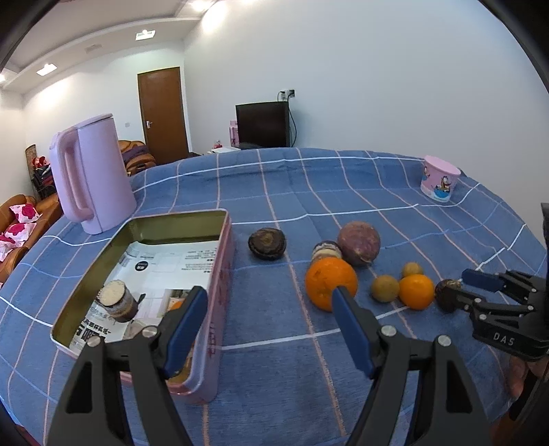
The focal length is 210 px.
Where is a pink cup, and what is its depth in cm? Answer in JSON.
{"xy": [441, 175], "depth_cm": 33.3}
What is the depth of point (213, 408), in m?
0.107
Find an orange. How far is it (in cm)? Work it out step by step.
Location: (328, 273)
Opposite edges: (308, 296), (352, 267)
Span in pixels = √((352 − 308)² + (296 − 267)²) = 53 px
True span ≈ 4.5 cm
Depth = focal length × true span ÷ span in pixels = 210 × 4.5 ÷ 53 = 17.8 cm
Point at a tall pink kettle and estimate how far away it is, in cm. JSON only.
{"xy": [100, 206], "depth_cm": 29.1}
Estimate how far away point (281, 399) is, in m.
0.113
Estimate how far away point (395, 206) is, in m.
0.339
